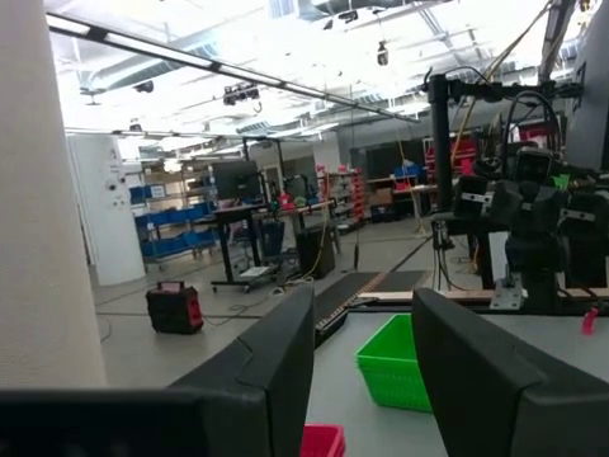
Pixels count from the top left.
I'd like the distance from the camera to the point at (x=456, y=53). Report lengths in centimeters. 447.3
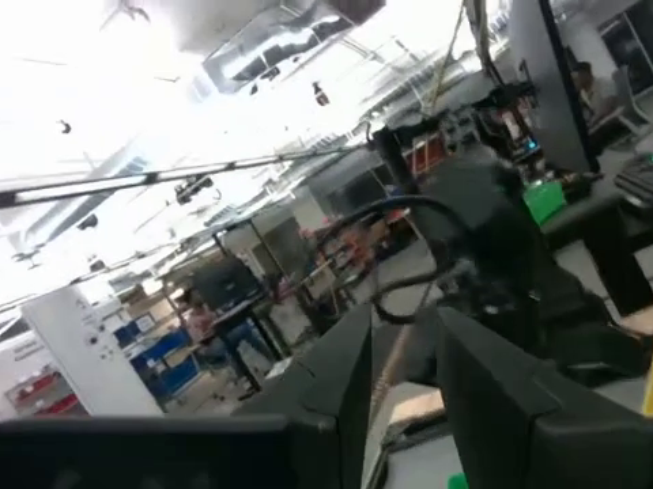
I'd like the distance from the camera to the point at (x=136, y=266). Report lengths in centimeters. 475.6
